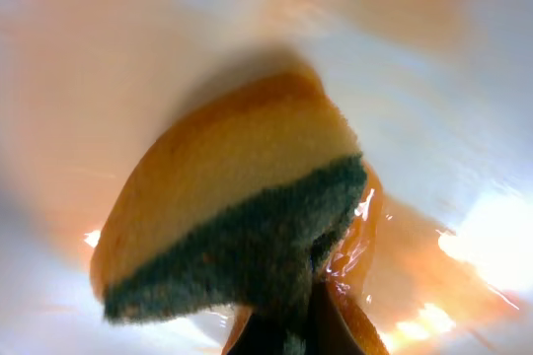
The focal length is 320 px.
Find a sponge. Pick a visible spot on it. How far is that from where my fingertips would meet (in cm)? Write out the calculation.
Where the fingertips would meet: pixel (296, 291), depth ≈ 9.5 cm
Sponge: pixel (231, 215), depth ≈ 7.6 cm
Forward = object depth − fingertip depth = 7.6 − 9.5 = -1.9 cm
Right of the fingertips ≈ -1.5 cm
Down from the fingertips ≈ -2.5 cm
Total distance = √(forward² + right² + down²) = √((-1.9)² + (-1.5)² + (-2.5)²) = 3.5 cm
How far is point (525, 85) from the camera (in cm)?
7.0
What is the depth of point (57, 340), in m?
0.118
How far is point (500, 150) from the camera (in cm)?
7.8
